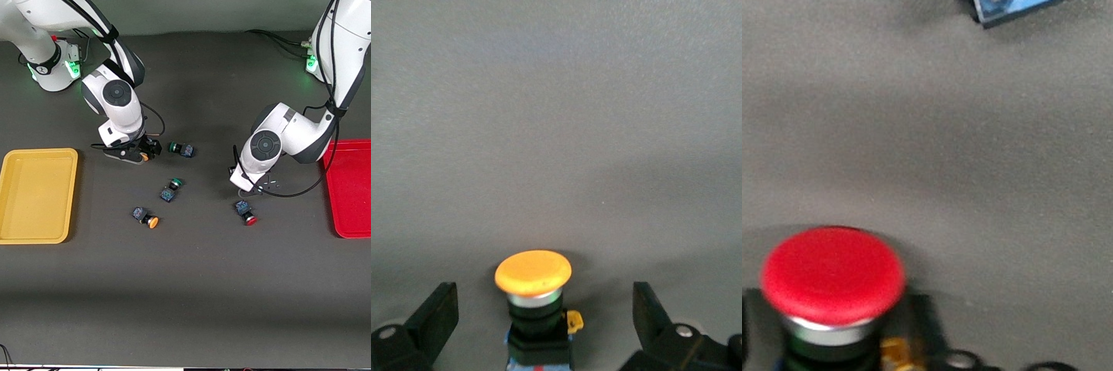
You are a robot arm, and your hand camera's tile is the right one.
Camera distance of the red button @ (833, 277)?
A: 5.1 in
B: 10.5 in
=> A
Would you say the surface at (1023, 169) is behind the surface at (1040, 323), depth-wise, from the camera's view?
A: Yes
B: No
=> B
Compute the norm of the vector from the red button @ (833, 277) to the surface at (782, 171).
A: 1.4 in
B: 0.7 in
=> A
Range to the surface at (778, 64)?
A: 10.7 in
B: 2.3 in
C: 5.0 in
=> C
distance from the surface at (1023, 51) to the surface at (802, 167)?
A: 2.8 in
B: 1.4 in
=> A
